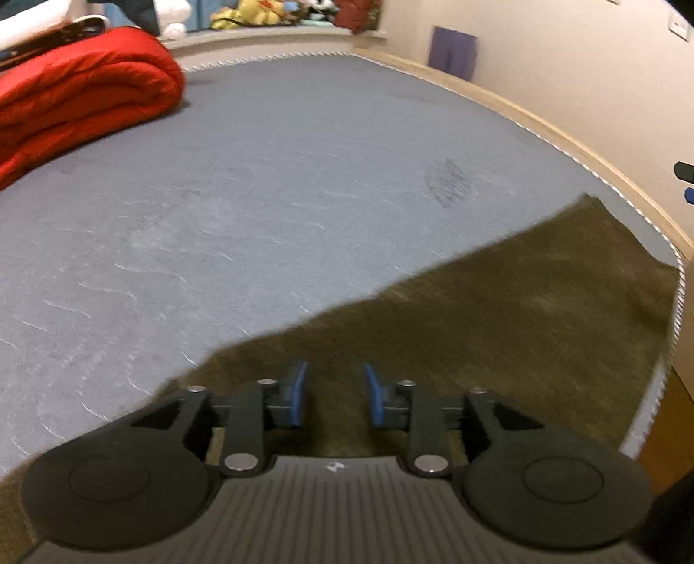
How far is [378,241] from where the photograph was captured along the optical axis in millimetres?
298

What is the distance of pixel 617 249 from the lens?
34.8 cm

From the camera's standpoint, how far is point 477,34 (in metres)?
1.009

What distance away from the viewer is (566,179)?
503mm

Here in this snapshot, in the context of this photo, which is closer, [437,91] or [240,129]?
[240,129]

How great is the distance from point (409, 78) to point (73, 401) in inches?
47.72

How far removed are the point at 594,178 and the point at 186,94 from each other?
106.0 cm

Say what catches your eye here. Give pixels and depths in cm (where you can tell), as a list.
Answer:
- folded red blanket (78, 104)
- grey mattress (269, 182): 35.7 cm

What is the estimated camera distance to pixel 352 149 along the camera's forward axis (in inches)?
17.36

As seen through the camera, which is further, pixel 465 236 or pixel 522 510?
pixel 465 236

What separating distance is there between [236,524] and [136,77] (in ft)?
2.577

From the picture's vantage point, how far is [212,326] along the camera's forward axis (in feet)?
0.714

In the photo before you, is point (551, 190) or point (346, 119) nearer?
point (551, 190)

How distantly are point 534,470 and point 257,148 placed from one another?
0.474 m

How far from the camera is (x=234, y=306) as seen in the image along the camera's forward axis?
0.231 m

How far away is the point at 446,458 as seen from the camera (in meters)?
0.062

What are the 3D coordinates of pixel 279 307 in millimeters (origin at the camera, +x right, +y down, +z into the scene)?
(-45, 13, 234)

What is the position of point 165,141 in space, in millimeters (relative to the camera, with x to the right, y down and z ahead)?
(-295, -252, 448)
